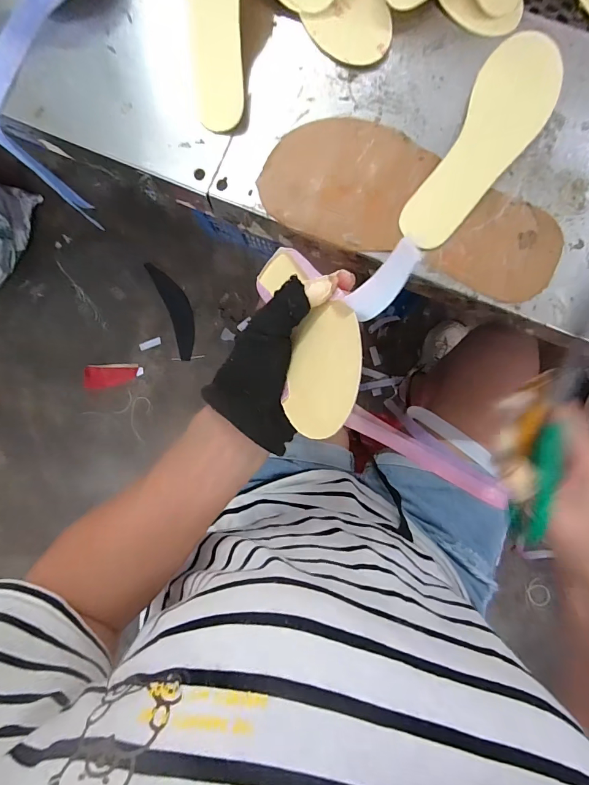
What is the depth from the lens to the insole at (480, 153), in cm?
30.1
